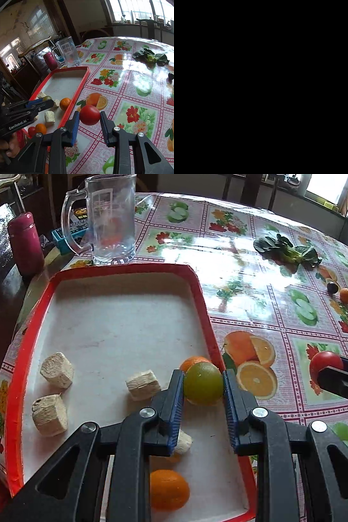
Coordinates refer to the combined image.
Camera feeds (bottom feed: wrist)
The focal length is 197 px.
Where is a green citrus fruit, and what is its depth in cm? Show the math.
Location: (203, 382)
Edges: (203, 361), (203, 405)
Apparent size = 405 - 361 = 44 px
Physical size ~ 2.7 cm
Distance from the camera = focal length * physical size / apparent size = 197 * 2.7 / 44 = 12.1 cm
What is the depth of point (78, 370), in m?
0.171
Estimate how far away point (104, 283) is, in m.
0.250
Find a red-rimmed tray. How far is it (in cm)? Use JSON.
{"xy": [33, 320], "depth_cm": 16.6}
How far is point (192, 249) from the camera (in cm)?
36.2
